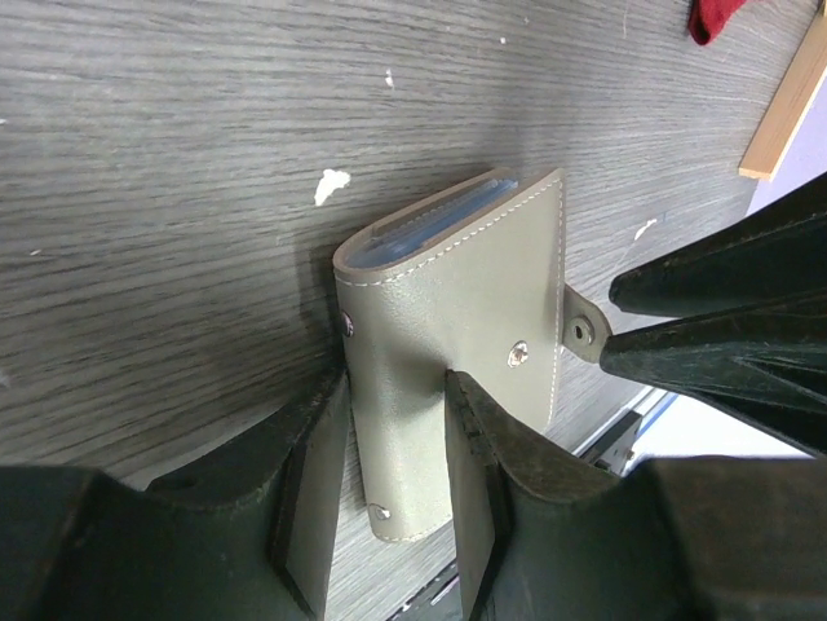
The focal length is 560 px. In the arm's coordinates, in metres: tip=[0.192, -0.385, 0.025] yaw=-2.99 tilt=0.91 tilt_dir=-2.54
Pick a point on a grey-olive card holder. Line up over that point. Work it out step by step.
Grey-olive card holder: pixel (461, 291)
Going straight down, the gripper lands at: (392, 381)
Offset right in the image ≈ 0.016 m
Offset up in the image ≈ 0.024 m
Image right, in the arm's axes = (cos(yaw), sin(yaw)) = (cos(-2.99), sin(-2.99)) = (-0.989, -0.151)
Image up, in the arm's axes = (-sin(yaw), cos(yaw)) = (0.151, -0.989)
Move = offset right × image right + offset up × image up = 0.016 × (-0.989, -0.151) + 0.024 × (0.151, -0.989) = (-0.012, -0.026) m
Target = tip + move = (0.192, -0.385) + (-0.012, -0.026) = (0.180, -0.411) m
Length of the move = √((-0.012)² + (-0.026)²) = 0.029 m
Lined up before moving (within 0.02 m)? 0.029 ≥ 0.02, so no
